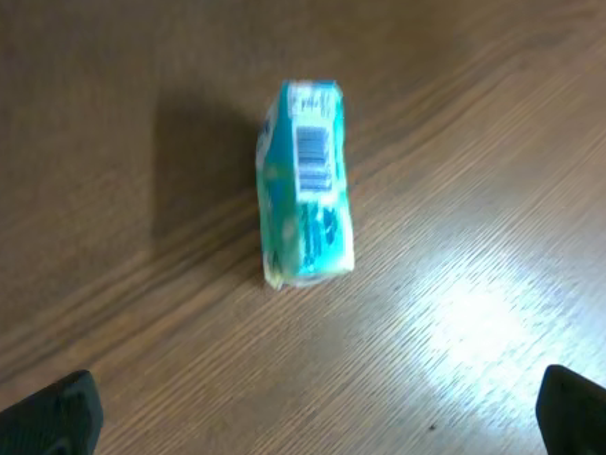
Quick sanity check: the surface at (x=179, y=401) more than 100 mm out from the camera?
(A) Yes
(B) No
(A) Yes
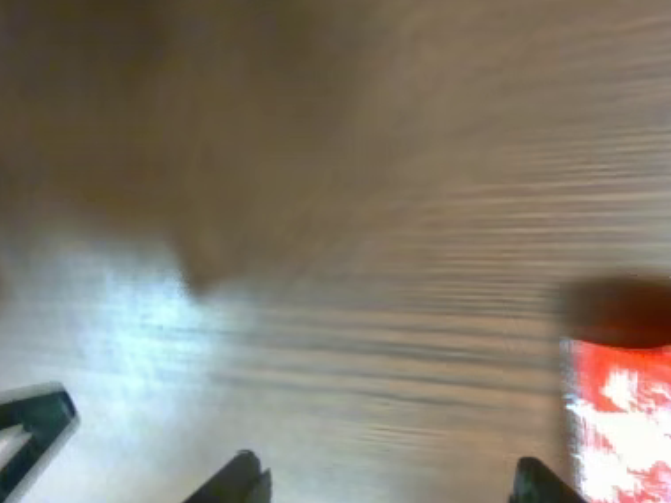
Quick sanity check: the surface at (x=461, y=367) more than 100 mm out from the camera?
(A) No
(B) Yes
(B) Yes
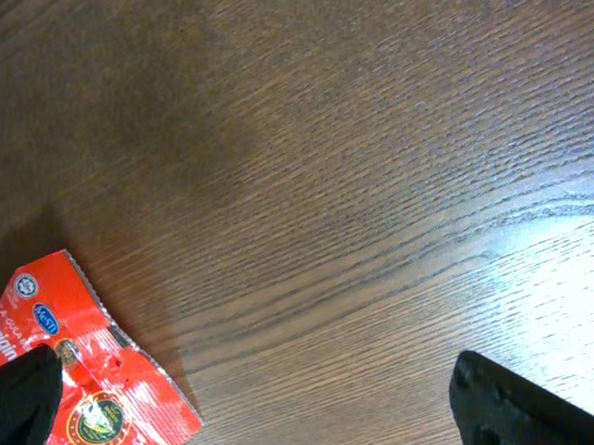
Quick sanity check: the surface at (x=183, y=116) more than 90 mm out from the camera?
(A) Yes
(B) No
(A) Yes
